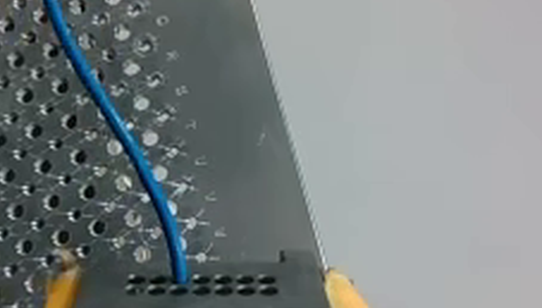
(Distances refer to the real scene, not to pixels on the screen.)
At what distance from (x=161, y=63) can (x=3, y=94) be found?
3.41 inches

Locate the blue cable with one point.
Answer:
[91, 82]

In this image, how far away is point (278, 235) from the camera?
38.1 cm

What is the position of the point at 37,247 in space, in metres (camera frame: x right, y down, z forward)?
(-0.124, 0.049, 0.368)

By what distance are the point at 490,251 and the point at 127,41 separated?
22.3cm

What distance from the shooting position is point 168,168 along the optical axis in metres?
0.38

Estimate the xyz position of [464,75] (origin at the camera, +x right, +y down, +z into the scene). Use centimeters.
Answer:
(10.2, -4.1, 40.2)

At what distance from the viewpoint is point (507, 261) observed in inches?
15.44

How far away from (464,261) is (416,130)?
0.07m

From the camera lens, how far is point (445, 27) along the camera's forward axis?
15.90 inches

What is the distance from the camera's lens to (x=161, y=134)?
0.38 m

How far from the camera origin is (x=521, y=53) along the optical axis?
406 mm

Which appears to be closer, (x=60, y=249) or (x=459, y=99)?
(x=60, y=249)

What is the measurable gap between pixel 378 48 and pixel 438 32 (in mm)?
33

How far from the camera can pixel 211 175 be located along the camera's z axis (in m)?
0.38

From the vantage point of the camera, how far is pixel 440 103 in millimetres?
399

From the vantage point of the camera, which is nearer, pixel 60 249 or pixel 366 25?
pixel 60 249
